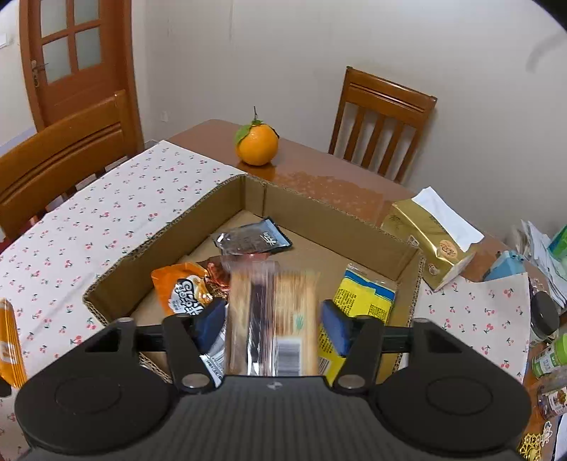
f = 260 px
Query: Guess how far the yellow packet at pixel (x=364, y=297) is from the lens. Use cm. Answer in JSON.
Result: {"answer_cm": 27.3}
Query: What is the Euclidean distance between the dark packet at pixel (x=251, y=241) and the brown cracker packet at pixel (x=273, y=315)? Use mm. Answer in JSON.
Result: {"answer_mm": 188}
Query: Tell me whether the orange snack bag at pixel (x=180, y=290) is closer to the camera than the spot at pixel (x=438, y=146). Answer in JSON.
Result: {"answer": true}
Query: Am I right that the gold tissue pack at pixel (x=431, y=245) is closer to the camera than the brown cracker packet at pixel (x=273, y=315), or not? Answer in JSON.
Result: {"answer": false}
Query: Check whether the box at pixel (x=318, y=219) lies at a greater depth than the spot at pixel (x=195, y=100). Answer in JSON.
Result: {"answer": false}
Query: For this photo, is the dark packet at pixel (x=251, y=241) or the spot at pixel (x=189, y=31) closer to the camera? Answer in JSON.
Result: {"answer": "dark packet at pixel (x=251, y=241)"}
